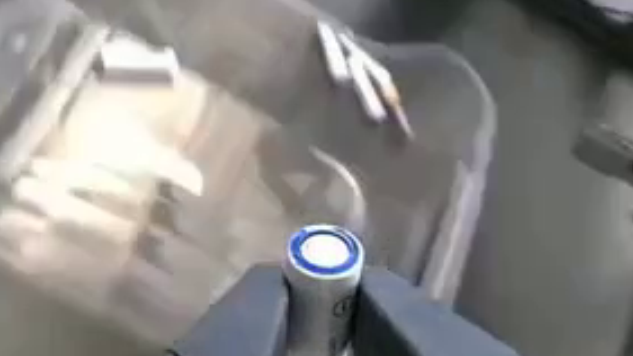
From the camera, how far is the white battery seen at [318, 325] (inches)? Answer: 4.0in.
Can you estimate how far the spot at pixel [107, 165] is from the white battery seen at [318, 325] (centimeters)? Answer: I get 29.6cm.
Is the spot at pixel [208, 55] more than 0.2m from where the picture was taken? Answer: Yes
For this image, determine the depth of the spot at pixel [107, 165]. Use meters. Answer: Roughly 0.374m.
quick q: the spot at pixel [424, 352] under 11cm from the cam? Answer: Yes
